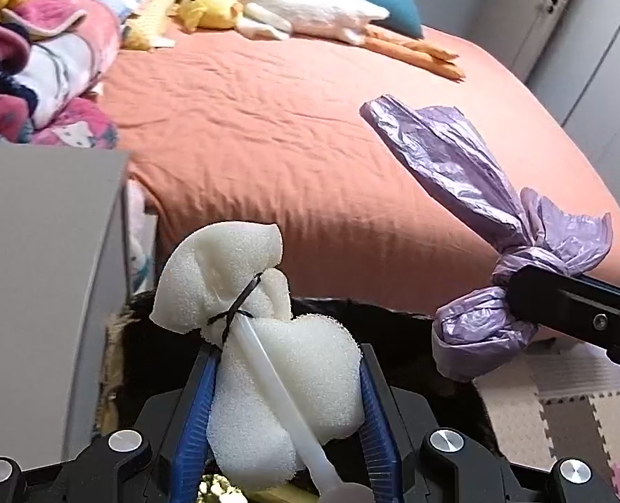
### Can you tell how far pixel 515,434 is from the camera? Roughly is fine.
About 108 centimeters.

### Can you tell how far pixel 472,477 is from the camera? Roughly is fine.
About 7 centimeters.

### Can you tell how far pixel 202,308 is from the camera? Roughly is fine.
About 12 centimeters.

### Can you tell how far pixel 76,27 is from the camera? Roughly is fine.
About 65 centimeters.

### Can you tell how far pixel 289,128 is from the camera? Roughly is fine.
About 95 centimeters.

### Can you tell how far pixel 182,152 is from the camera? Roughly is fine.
About 79 centimeters.

